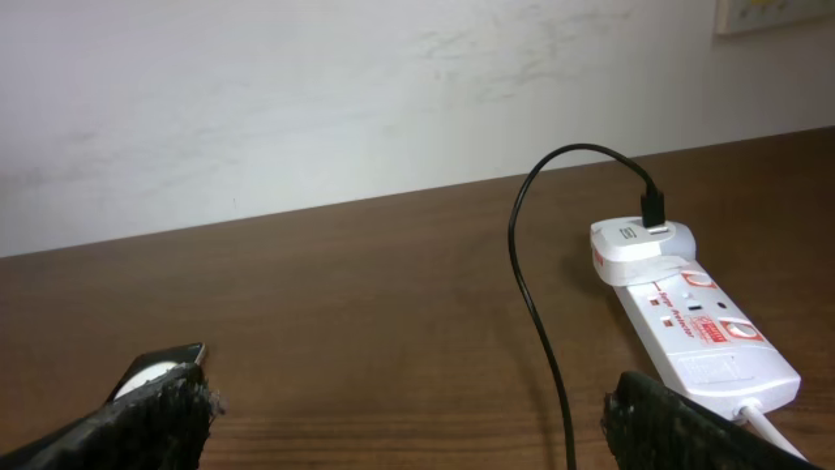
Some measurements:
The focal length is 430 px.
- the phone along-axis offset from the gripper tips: 240 mm.
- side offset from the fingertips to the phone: Left: 250 mm.
